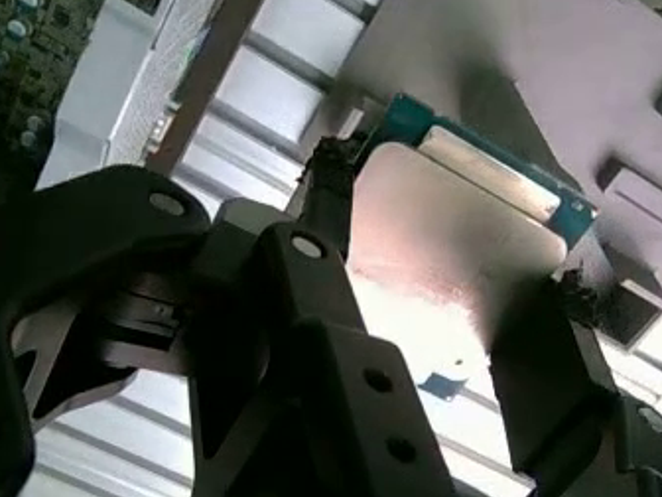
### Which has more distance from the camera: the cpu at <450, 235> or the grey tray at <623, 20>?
the grey tray

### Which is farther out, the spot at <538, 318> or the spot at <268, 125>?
the spot at <268, 125>

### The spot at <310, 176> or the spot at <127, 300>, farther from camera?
the spot at <310, 176>

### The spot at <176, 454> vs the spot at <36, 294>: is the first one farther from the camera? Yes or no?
yes

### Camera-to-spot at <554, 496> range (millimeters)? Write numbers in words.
one hundred eighteen millimetres

